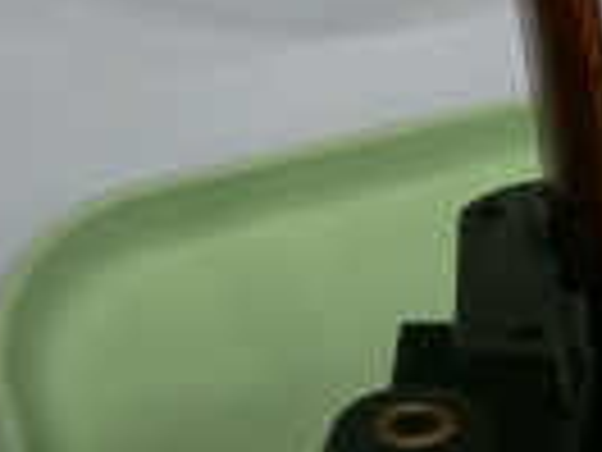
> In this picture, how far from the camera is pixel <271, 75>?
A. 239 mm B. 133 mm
A. 239 mm
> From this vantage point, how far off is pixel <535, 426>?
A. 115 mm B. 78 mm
B. 78 mm
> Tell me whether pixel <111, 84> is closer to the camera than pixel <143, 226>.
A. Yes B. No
B. No
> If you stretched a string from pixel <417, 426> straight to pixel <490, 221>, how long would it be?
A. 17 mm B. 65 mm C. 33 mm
C. 33 mm
